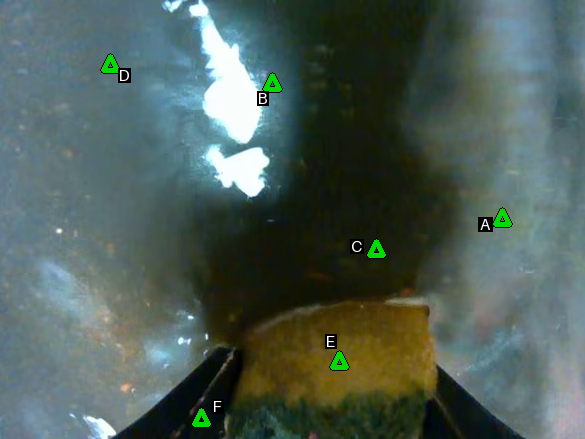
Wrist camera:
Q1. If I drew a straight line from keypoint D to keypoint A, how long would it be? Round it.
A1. Approx. 8 cm.

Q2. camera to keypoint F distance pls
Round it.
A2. Approx. 7 cm.

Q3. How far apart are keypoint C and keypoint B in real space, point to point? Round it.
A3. Approx. 4 cm.

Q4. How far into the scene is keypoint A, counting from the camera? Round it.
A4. Approx. 8 cm.

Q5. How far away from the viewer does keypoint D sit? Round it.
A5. Approx. 7 cm.

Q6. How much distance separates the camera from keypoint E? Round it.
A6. Approx. 7 cm.

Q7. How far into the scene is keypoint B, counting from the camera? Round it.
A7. Approx. 7 cm.

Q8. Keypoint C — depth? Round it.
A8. Approx. 8 cm.

